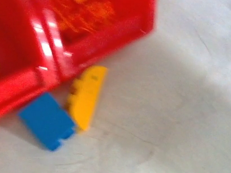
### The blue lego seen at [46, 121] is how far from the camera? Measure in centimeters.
18.3 cm, roughly.

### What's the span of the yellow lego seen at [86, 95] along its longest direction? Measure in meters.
Around 0.056 m long.

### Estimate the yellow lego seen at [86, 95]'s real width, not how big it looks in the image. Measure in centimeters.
Close to 2.6 cm.

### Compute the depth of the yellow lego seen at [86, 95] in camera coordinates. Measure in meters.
Estimated at 0.197 m.

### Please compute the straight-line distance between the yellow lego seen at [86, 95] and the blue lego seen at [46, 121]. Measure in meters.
Best guess: 0.041 m.

